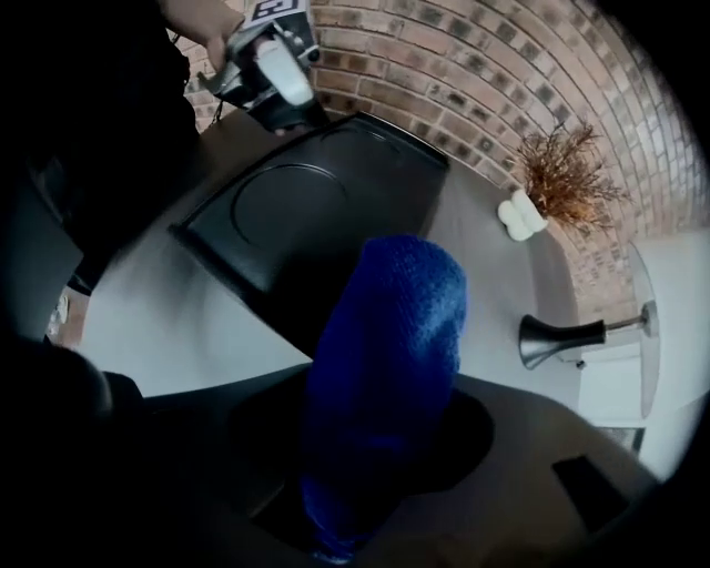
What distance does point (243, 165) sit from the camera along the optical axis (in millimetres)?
191

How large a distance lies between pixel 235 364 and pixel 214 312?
0.056 metres

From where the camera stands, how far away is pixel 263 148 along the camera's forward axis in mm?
211

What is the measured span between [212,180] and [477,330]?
1.388ft

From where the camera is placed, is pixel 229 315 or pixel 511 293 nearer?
pixel 229 315

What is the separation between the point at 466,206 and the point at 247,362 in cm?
40.1

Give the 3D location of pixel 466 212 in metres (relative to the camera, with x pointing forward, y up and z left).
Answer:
(0.262, 0.125, -0.202)

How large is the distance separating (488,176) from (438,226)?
455 mm

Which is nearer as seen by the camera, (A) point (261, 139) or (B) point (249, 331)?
(B) point (249, 331)

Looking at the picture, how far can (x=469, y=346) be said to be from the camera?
179 millimetres

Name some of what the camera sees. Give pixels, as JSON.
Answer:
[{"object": "cloth", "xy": [388, 356]}, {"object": "tray", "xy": [301, 212]}]

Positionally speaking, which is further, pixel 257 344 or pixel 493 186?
pixel 493 186

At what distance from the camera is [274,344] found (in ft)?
0.463

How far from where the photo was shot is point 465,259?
222 millimetres

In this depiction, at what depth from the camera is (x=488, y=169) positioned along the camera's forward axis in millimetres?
396

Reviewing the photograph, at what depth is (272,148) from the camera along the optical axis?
0.213 metres

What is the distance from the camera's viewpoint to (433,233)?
224mm

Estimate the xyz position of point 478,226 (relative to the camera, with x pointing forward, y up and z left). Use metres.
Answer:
(0.257, 0.098, -0.223)
